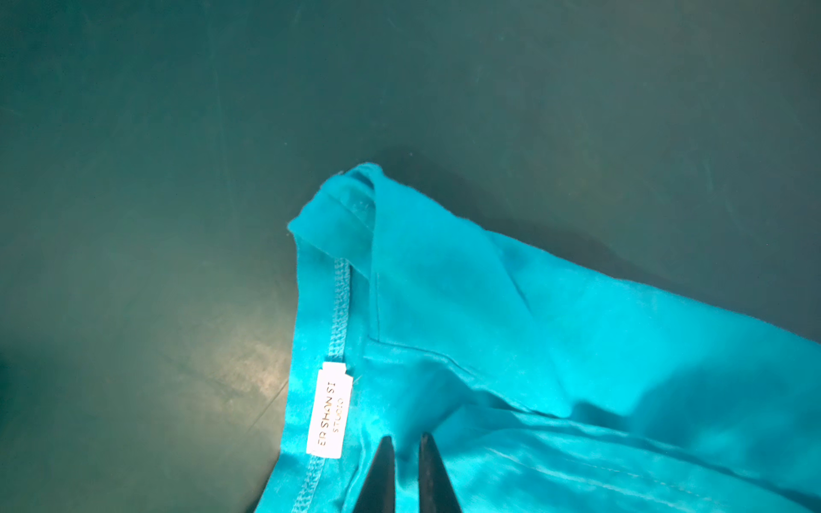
Report the longest visible dimension of the white neck label at [331, 411].
1: 0.078 metres 2: 0.132 metres 3: 0.046 metres
3
For a two-finger grasp, how wide is the white neck label at [331, 411]?
1: 0.016 metres 2: 0.051 metres 3: 0.029 metres
1
Let me know the depth of the white neck label at [331, 411].
1: 0.135 metres 2: 0.068 metres
1
